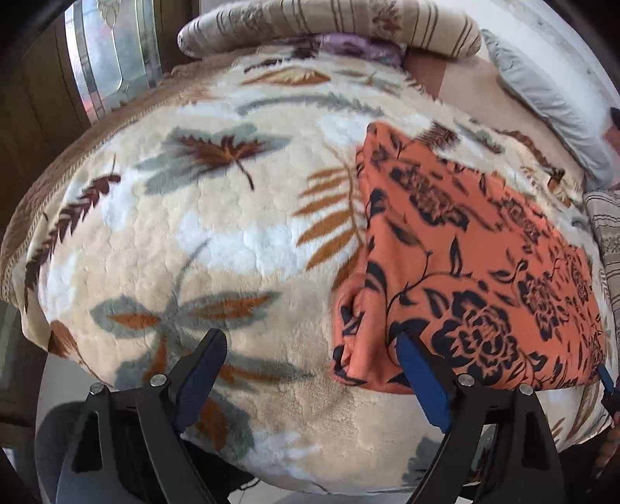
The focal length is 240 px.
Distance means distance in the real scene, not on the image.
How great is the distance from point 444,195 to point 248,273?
0.617 ft

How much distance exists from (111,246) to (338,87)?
1.360 ft

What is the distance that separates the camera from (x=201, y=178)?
186mm

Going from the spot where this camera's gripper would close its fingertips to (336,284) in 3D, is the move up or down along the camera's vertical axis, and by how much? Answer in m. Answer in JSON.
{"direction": "up", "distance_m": 0.023}

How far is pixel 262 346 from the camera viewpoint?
0.428 feet

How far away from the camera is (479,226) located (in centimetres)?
17.9

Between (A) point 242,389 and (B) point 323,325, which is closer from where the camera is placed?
(A) point 242,389

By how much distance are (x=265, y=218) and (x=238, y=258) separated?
0.125 feet

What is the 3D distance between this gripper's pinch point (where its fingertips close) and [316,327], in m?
0.010

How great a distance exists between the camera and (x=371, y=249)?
13.7 cm

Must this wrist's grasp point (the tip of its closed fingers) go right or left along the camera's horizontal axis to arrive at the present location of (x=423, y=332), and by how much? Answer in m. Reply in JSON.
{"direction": "right", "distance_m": 0.068}

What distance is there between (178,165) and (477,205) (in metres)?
0.307

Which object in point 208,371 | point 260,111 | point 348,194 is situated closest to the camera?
point 208,371

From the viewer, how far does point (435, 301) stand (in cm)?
13.6

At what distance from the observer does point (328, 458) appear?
0.108 m

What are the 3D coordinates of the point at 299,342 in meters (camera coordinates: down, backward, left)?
(0.045, -0.134, 0.006)

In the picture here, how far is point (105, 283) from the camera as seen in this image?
135 mm

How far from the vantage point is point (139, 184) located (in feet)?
0.577

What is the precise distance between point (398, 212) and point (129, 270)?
0.204m

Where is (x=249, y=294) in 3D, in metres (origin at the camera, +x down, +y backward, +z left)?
(0.017, -0.143, 0.037)

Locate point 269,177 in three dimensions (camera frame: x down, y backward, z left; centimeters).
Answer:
(-7.8, -19.7, 3.5)

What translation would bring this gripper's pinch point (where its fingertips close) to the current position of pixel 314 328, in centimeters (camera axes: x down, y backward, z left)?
(0.3, -0.8, -0.3)

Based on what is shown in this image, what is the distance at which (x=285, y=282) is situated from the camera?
0.490 ft

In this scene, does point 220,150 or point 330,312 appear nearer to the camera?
point 330,312

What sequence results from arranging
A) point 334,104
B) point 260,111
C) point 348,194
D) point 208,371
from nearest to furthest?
1. point 208,371
2. point 348,194
3. point 260,111
4. point 334,104

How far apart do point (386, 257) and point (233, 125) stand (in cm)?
23.8

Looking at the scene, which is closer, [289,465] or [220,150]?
[289,465]
